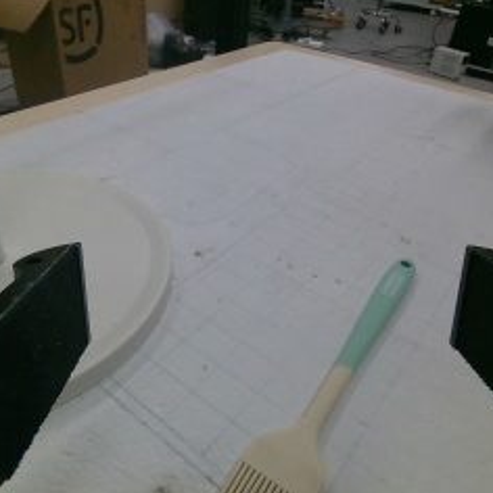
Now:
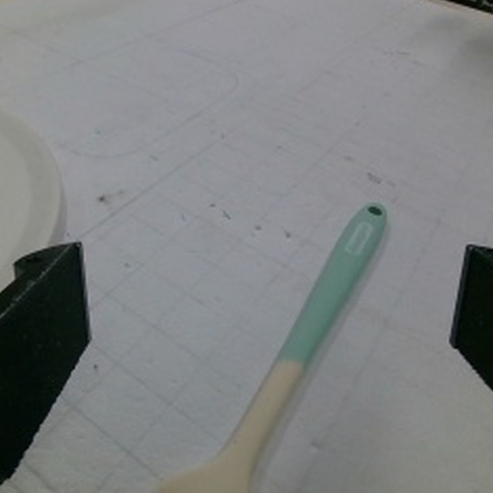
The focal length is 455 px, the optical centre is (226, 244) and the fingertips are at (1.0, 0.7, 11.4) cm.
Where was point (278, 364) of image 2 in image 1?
[334, 369]
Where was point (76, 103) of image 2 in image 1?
[171, 182]
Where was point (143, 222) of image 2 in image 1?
[228, 271]
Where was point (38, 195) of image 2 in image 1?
[155, 249]
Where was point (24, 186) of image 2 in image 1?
[144, 244]
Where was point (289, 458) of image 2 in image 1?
[344, 432]
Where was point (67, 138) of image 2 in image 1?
[168, 209]
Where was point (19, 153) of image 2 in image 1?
[138, 220]
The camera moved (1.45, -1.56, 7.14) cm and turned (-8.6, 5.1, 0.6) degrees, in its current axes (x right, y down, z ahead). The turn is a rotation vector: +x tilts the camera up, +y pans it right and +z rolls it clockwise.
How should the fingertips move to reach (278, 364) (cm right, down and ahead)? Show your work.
Same point in image 1: (334, 369)
Lens distortion: small
Corrected for the turn = (334, 369) rotated by (8.6, -5.1, -0.6) degrees = (290, 296)
Parallax in y = 296 - 364 = -68 px
Pixels from centre = 296 - 244 = 52 px
Depth = (focal length * move down - pixels from centre * move ahead) / parallax = (455 * (-1.56) - 52 * 7.14) / (-68) = (-709.8 - 371.28) / (-68) = -1081.08 / (-68) = 15.9 cm
Right of the camera = (x - centre x) * depth / focal length = (278 - 226) * 15.9 / 455 = 1.8 cm
Down from the camera = (y - centre y) * depth / focal length = (364 - 244) * 15.9 / 455 = 4.2 cm
Offset = (right, down, depth) - fingertips = (1.8, 4.2, 15.9) - (1.0, 0.7, 11.4) = (0.8, 3.5, 4.5) cm
Would the fingertips close on that exact spot? no
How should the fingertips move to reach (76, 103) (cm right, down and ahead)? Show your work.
Same point in image 1: (171, 182)
Lens distortion: small
Corrected for the turn = (171, 182) rotated by (8.6, -5.1, -0.6) degrees = (126, 110)
Parallax in x = 126 - 76 = 50 px
Pixels from centre = 126 - 226 = -100 px
Depth = (focal length * move right - pixels from centre * move ahead) / parallax = (455 * 1.45 - (-100) * 7.14) / 50 = (659.75 - (-714)) / 50 = 1373.75 / 50 = 27.5 cm
Right of the camera = (x - centre x) * depth / focal length = (76 - 226) * 27.5 / 455 = -9.1 cm
Down from the camera = (y - centre y) * depth / focal length = (103 - 244) * 27.5 / 455 = -8.5 cm
Offset = (right, down, depth) - fingertips = (-9.1, -8.5, 27.5) - (1.0, 0.7, 11.4) = (-10.1, -9.2, 16.1) cm
Would the fingertips close on that exact spot? no
